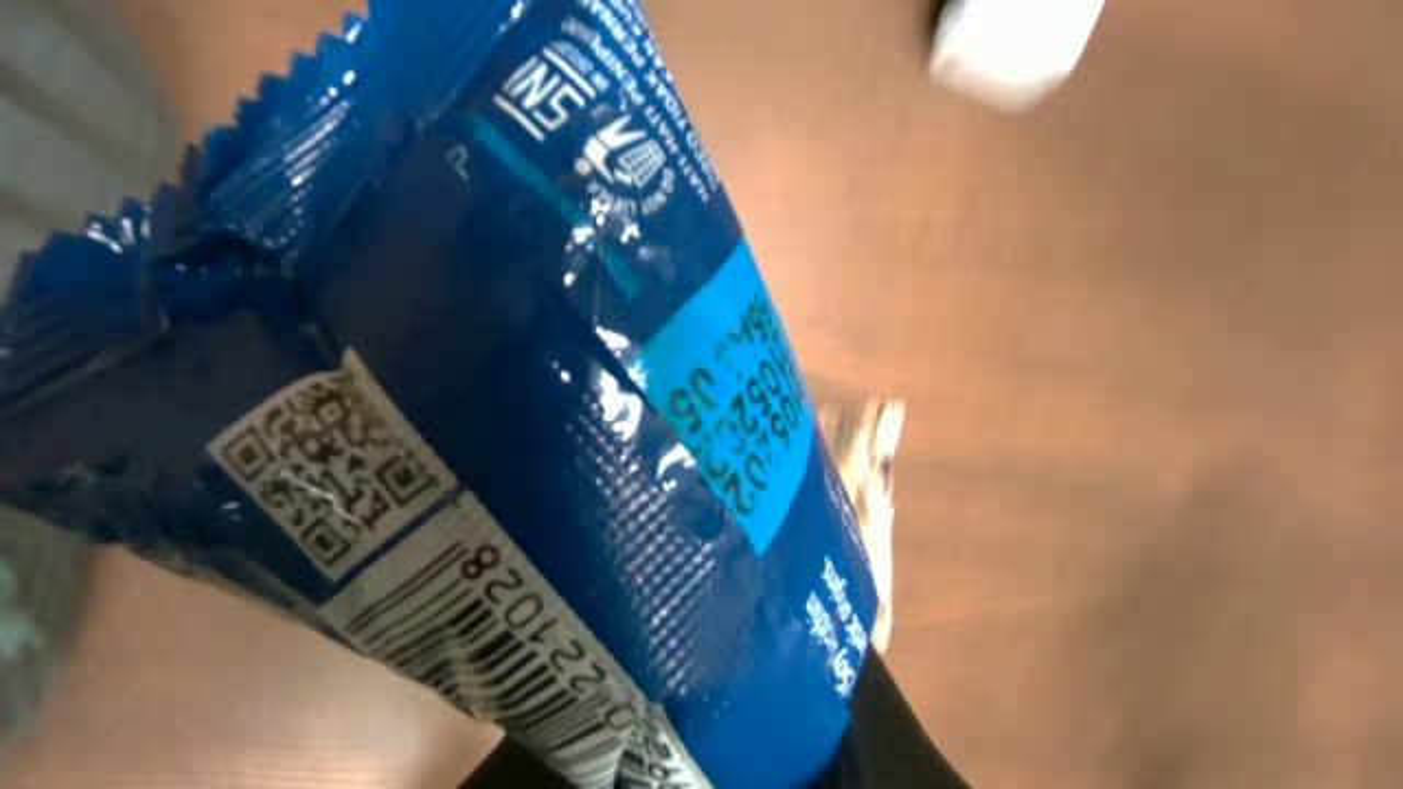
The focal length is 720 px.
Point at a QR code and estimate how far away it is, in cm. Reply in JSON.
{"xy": [329, 459], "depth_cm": 5.3}
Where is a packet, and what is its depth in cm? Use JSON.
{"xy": [402, 382], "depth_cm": 5.3}
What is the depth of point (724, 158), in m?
0.463
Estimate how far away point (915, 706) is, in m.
0.506
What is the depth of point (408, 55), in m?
0.055
